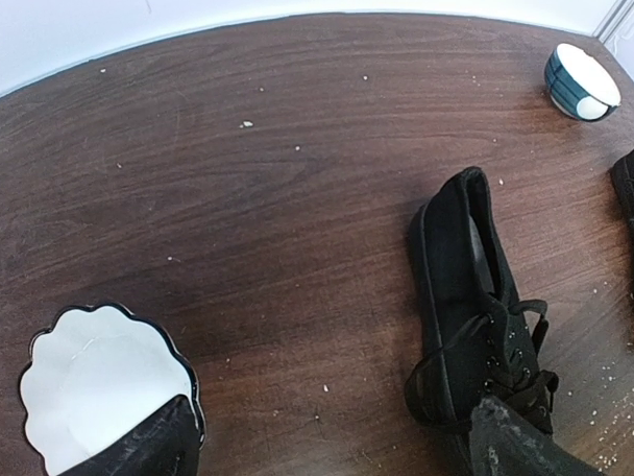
Query: Which vertical edge of the picture, right or left, is nearest to the black shoe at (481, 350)?
Result: Right.
Query: If the black shoe were pushed to the left in the image, would it end up nearer the photo's centre?
Result: Yes.
